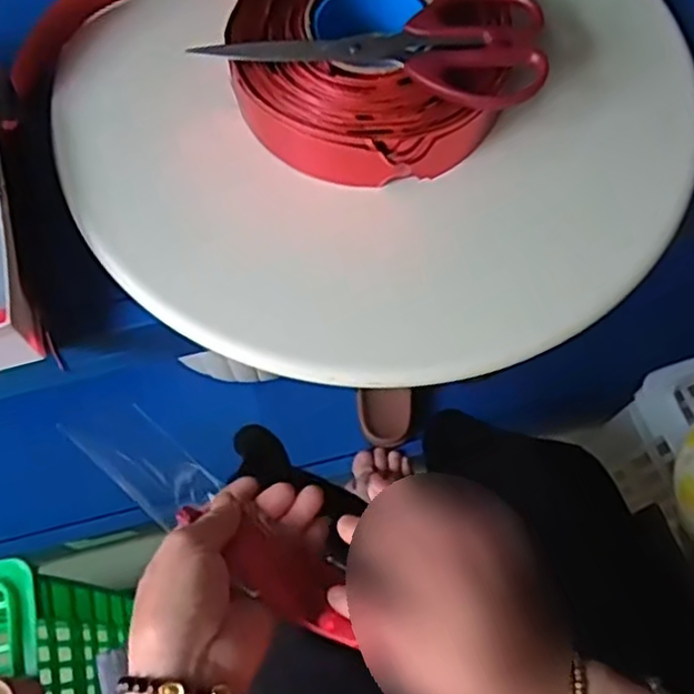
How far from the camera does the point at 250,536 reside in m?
0.40

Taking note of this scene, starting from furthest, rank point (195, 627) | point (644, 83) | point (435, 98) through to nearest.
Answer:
point (644, 83) → point (435, 98) → point (195, 627)

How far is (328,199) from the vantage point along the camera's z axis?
455mm

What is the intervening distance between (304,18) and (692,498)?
0.44 metres

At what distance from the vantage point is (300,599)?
1.286ft

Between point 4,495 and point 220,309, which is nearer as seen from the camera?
point 220,309

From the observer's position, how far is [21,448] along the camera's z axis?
879mm

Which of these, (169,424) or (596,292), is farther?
(169,424)

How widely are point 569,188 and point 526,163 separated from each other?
0.03m

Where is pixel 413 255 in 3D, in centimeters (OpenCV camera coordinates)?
(4.0, -5.5, 44.8)

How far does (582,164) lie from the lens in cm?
44.9

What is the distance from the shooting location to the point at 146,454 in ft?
3.07

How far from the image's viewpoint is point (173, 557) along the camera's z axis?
33.7 cm

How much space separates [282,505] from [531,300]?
0.613ft

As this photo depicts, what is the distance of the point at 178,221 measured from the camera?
453mm

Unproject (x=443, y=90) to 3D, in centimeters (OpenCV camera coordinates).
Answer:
(5.5, -14.5, 42.1)

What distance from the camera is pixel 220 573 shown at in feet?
1.15

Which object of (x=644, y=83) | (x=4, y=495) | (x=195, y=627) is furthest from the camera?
(x=4, y=495)

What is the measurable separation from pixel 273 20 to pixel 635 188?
0.24m

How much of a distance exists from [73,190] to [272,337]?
6.24 inches

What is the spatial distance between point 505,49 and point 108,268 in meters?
0.26

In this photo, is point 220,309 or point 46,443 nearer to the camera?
point 220,309

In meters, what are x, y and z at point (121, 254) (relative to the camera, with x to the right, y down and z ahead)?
(-0.134, -0.055, 0.440)
